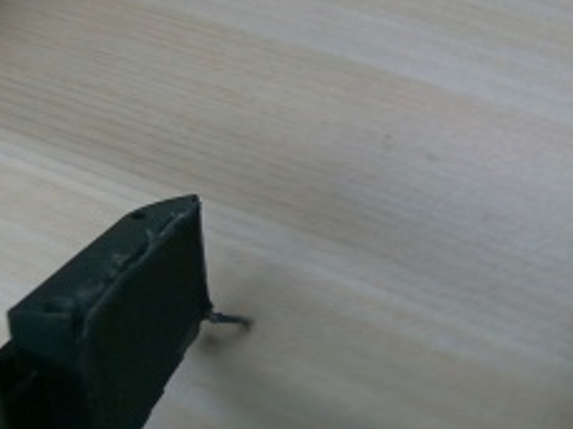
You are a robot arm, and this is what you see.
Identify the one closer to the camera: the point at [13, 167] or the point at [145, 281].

The point at [145, 281].

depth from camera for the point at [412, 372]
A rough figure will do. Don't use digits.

Four inches.

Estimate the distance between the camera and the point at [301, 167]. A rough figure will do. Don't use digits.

Five inches.

